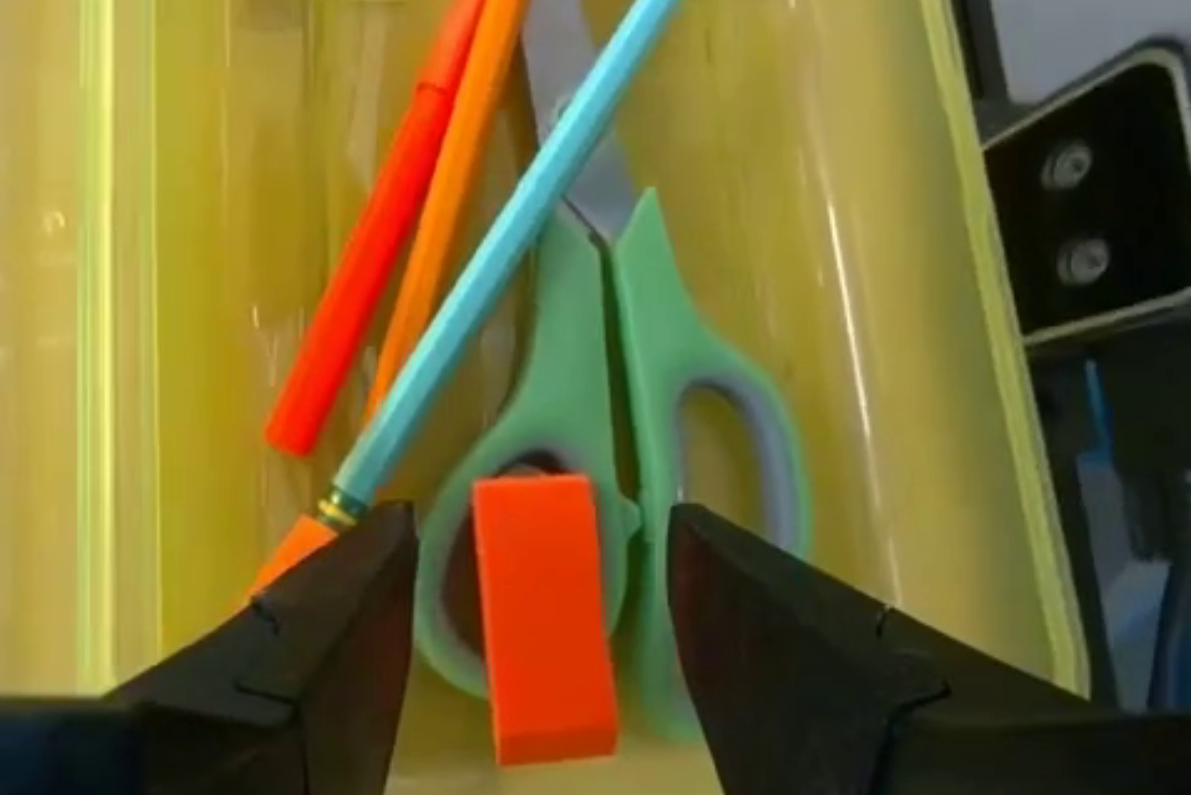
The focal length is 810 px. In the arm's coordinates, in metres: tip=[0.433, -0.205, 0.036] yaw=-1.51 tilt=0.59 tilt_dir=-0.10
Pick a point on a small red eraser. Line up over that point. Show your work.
Small red eraser: pixel (546, 619)
Going straight down, the gripper lands at: (555, 544)
Offset right in the picture ≈ -0.002 m
Offset up in the picture ≈ -0.010 m
Picture right, in the arm's axes = (cos(yaw), sin(yaw)) = (cos(-1.51), sin(-1.51)) = (0.061, -0.998)
Picture up, in the arm's axes = (-sin(yaw), cos(yaw)) = (0.998, 0.061)
Move = offset right * picture right + offset up * picture up = -0.002 * (0.061, -0.998) + (-0.010) * (0.998, 0.061) = (-0.010, 0.001) m
Goal = tip + move = (0.433, -0.205) + (-0.010, 0.001) = (0.423, -0.204) m
Distance to move = sqrt((-0.010)^2 + 0.001^2) = 0.010 m
Lined up to begin with (within 0.02 m)? 0.010 < 0.02, so yes
